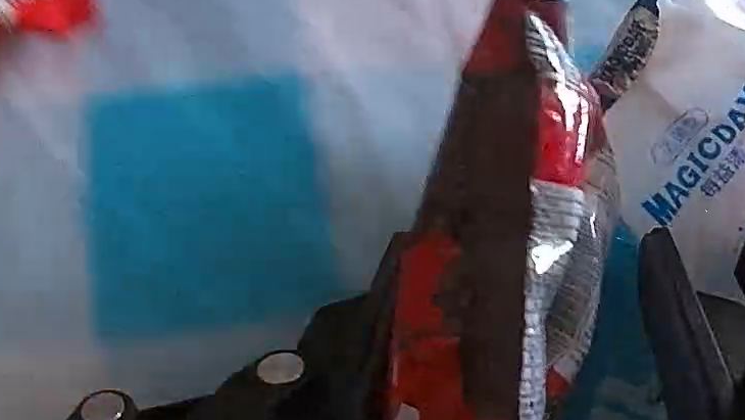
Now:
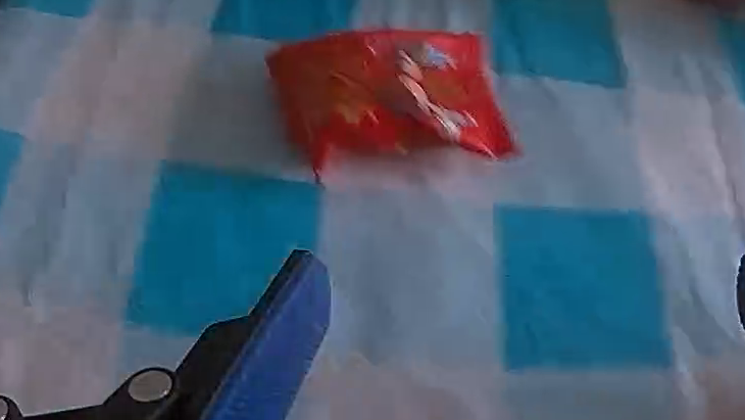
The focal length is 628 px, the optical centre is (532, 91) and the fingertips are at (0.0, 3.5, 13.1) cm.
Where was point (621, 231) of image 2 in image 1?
[264, 108]
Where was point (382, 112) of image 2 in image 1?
out of view
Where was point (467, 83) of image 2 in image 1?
out of view
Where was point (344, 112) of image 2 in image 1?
out of view
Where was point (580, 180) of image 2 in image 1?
[206, 44]
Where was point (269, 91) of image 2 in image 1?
out of view
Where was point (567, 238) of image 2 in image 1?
[185, 131]
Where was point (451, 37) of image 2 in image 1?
out of view
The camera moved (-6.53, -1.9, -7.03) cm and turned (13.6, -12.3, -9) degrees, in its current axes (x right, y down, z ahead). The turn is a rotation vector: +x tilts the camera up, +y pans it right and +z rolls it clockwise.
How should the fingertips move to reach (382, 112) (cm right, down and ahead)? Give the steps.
In image 1: out of view, so can't triangulate
Depth ≈ 18.7 cm
Right of the camera = (x − centre x) × depth / focal length = (382 − 532) × 18.7 / 628 = -4.5 cm
Down from the camera = (y − centre y) × depth / focal length = (112 − 91) × 18.7 / 628 = 0.6 cm
From the fingertips = (right, down, depth) − fingertips = (-4.5, 0.6, 18.7) − (0.0, 3.5, 13.1) = (-4.5, -2.9, 5.6) cm
Between the fingers? no
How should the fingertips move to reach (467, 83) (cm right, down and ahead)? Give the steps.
In image 1: out of view, so can't triangulate
Depth ≈ 21.1 cm
Right of the camera = (x − centre x) × depth / focal length = (467 − 532) × 21.1 / 628 = -2.2 cm
Down from the camera = (y − centre y) × depth / focal length = (83 − 91) × 21.1 / 628 = -0.3 cm
From the fingertips = (right, down, depth) − fingertips = (-2.2, -0.3, 21.1) − (0.0, 3.5, 13.1) = (-2.2, -3.8, 8.0) cm
Between the fingers? no
